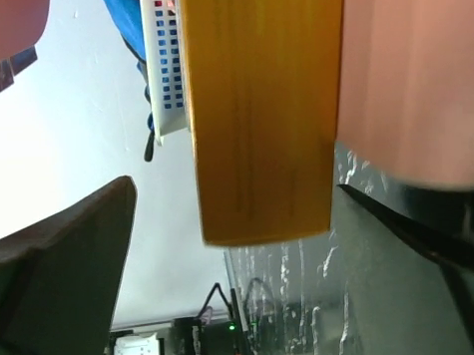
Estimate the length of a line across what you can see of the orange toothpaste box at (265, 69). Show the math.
Real span ≈ 4.0 cm
Edges: (188, 69), (339, 69)
Span in pixels = 339 - 188 = 151 px
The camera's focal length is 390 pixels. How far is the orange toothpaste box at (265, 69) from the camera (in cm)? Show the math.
Depth = focal length * real span / span in pixels = 390 * 4.0 / 151 = 10.3 cm
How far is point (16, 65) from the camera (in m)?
0.296
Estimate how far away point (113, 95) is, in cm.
84.5
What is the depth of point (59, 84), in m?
0.823
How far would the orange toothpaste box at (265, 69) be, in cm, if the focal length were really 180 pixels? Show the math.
Depth = focal length * real span / span in pixels = 180 * 4.0 / 151 = 4.8 cm
